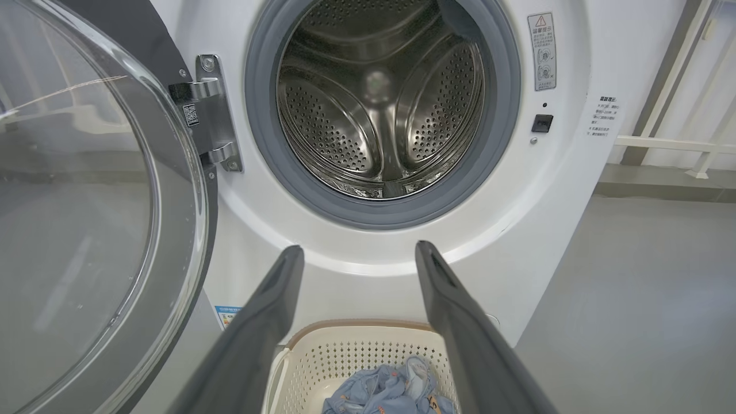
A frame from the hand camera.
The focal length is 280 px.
- Checking: how far is the spot at (602, 15) from my camera right now?
- 270 mm.
- How far from the camera would you say the spot at (354, 251) is?
- 443 mm.
- the depth at the spot at (536, 170)?
- 371 mm.
- Say which is nearer to the lens: the spot at (598, 206) or the spot at (383, 257).
- The spot at (383, 257).
- How far is the spot at (614, 306) from the spot at (536, 170)?
- 558 mm.
